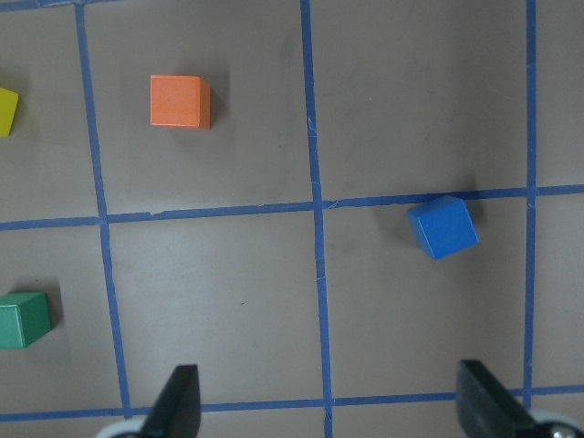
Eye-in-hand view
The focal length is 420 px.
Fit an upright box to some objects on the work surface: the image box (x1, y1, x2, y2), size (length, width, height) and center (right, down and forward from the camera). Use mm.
1. orange cube: [151, 75, 211, 130]; [53, 48, 52]; [-111, -118, 441] mm
2. blue cube: [408, 196, 479, 259]; [54, 53, 53]; [154, 6, 450] mm

